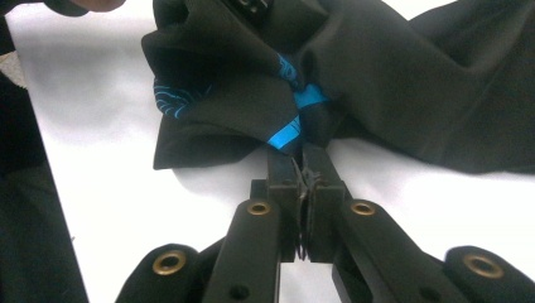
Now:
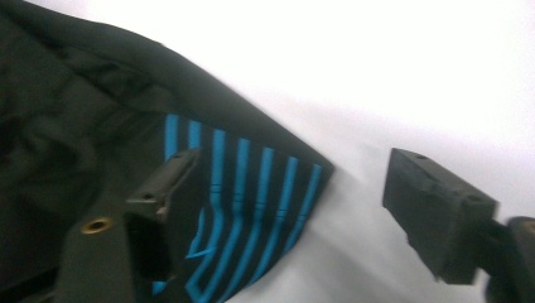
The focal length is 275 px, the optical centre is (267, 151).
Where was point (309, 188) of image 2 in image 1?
out of view
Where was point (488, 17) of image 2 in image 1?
out of view
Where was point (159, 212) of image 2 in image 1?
on the gripper
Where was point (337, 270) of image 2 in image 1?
out of view
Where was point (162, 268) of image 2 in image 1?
on the gripper
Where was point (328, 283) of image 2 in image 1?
out of view
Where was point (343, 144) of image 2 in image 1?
out of view
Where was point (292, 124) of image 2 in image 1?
out of view
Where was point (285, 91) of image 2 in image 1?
out of view
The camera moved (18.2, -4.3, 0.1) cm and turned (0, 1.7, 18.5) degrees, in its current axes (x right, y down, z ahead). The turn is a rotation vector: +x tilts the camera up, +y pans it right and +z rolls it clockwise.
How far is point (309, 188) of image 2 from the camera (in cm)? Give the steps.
Match in image 1: out of view, so can't triangulate
Depth ≈ 10.8 cm
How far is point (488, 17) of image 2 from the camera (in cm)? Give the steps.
Match in image 1: out of view, so can't triangulate
Depth ≈ 15.5 cm
